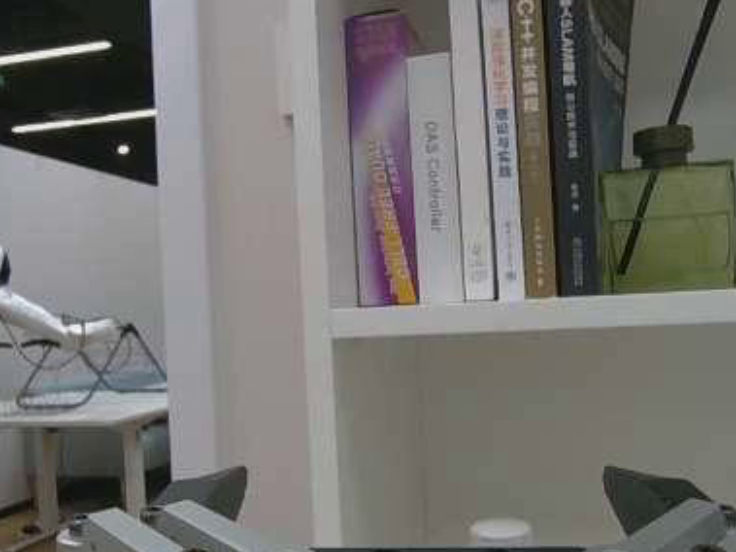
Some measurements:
The distance from the camera to the point at (57,57) is 6.89m.
In this image, the depth of the point at (443,486) is roughly 0.69m.
The distance between the lens and the point at (647,313) is 0.43m.
The z-distance from the camera to the point at (369,82) is 0.54m.
Between the point at (2,199) and the point at (0,14), the object deeper in the scene is the point at (0,14).
In this image, the depth of the point at (142,411) is roughly 3.16m.
